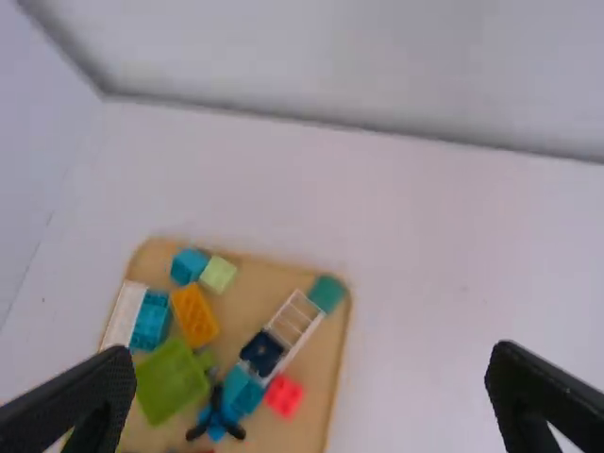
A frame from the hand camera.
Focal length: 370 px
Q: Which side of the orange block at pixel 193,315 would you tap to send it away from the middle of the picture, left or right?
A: Right
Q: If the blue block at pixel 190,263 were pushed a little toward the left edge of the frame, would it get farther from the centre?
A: Yes
